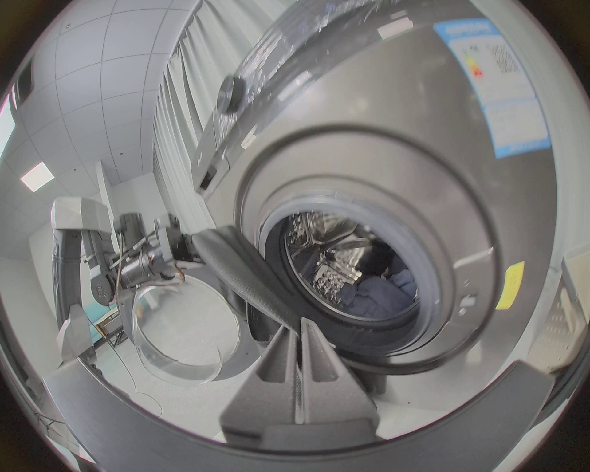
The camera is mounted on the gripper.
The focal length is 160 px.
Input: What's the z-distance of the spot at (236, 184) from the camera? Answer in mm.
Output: 269 millimeters
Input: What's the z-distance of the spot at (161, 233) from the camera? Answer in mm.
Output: 179 millimeters
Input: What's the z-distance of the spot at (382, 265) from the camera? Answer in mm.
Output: 540 millimeters
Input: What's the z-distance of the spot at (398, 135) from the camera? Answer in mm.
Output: 104 millimeters
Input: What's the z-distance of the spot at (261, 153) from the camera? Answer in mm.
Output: 201 millimeters
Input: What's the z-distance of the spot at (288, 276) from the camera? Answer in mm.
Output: 393 millimeters
